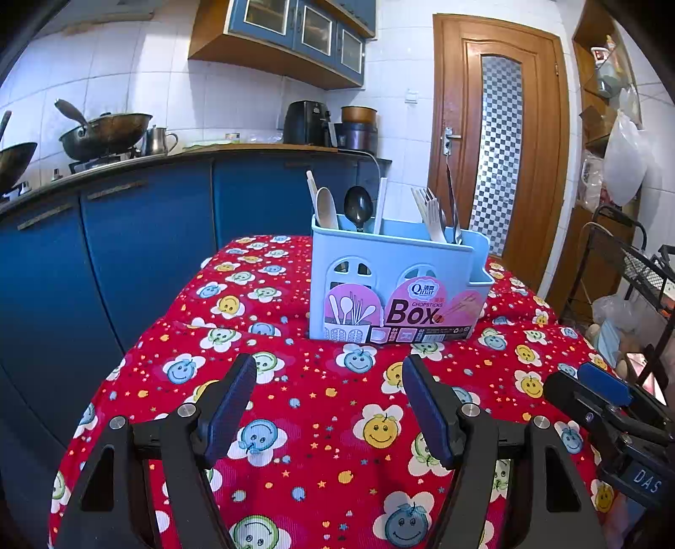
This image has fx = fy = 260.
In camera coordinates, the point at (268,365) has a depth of 21.4 cm.
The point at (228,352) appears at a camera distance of 22.5 cm.
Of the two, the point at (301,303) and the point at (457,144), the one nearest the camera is the point at (301,303).
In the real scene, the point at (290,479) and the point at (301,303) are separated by 20.6 cm, point to point.
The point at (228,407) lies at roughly 7.8 cm from the camera.
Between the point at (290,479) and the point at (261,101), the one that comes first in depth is the point at (290,479).
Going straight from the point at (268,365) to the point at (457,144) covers 157.4 cm.
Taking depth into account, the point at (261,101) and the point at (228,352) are 145.1 cm apart.
